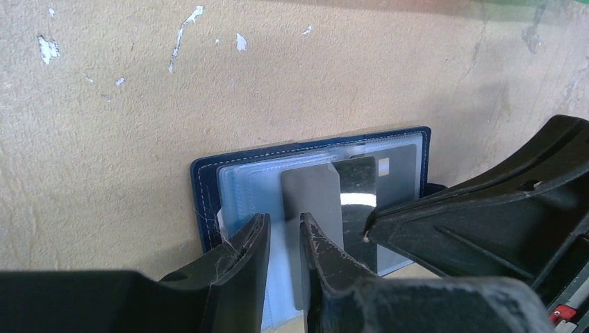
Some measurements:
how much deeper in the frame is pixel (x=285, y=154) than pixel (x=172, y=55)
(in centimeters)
around 3.6 cm
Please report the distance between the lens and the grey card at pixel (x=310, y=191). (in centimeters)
around 16.7 cm
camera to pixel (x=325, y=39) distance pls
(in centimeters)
around 15.8 cm
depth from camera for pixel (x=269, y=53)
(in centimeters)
around 14.4 cm
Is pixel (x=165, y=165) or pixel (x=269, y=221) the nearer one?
pixel (x=165, y=165)
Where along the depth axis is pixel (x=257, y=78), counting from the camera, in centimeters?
around 14.3 cm
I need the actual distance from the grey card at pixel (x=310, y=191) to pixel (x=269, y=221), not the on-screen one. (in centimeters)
around 3.0 cm
